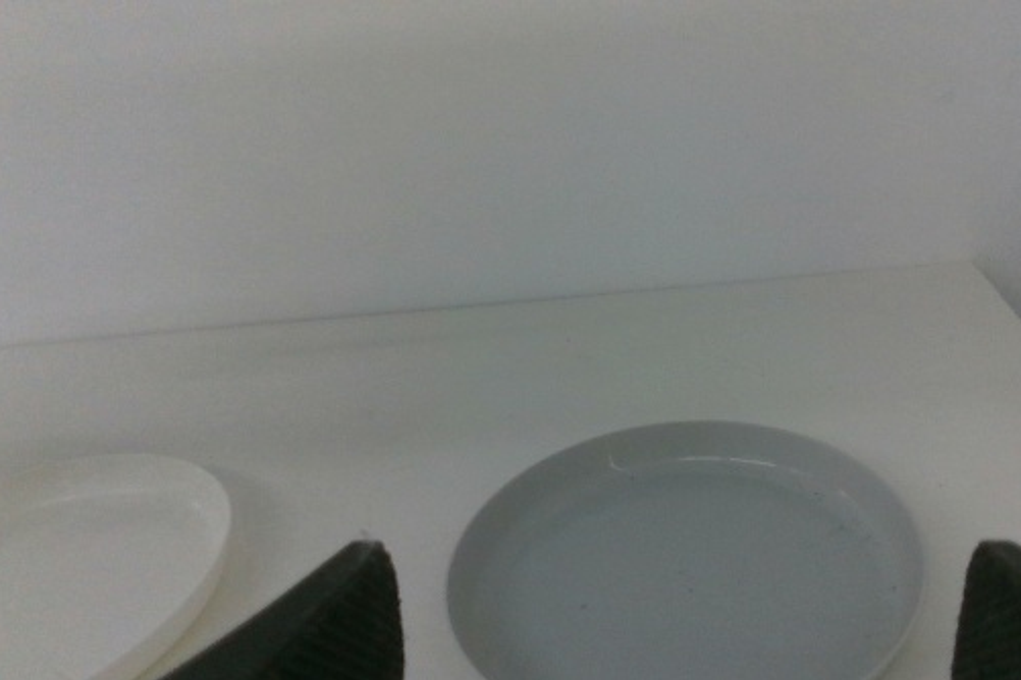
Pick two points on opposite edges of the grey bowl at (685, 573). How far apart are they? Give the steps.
True size ≈ 18.2 cm
Edges: (449, 577), (922, 577)
Size in the image = 922 − 449 = 473 px
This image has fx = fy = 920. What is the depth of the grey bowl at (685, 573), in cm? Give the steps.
Depth = focal length × true size ÷ size in the image = 920 × 18.2 ÷ 473 = 35.4 cm
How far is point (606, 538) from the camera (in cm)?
39.6
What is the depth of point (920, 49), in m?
0.569
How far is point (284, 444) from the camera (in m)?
0.496
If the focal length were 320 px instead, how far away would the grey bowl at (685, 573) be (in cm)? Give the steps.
Depth = focal length × true size ÷ size in the image = 320 × 18.2 ÷ 473 = 12.3 cm
